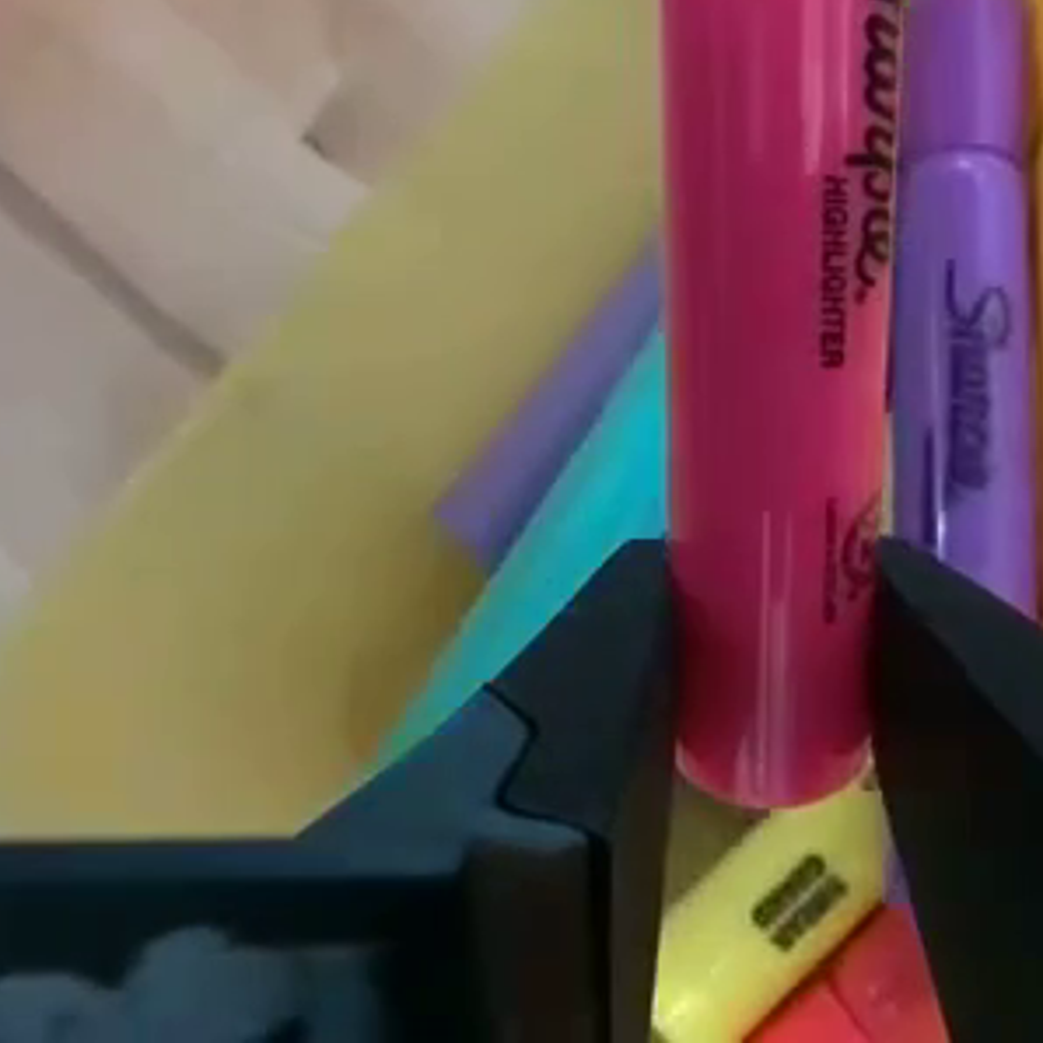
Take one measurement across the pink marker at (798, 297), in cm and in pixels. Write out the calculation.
Real span ≈ 1.7 cm
Endpoints: (670, 297), (887, 297)
Apparent span = 887 - 670 = 217 px
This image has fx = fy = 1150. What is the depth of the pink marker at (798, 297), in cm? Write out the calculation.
Depth = focal length * real span / apparent span = 1150 * 1.7 / 217 = 9.0 cm
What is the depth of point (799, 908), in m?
0.143
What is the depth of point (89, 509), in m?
0.194
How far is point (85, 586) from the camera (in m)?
0.191
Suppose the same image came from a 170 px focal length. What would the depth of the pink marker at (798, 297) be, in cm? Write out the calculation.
Depth = focal length * real span / apparent span = 170 * 1.7 / 217 = 1.3 cm
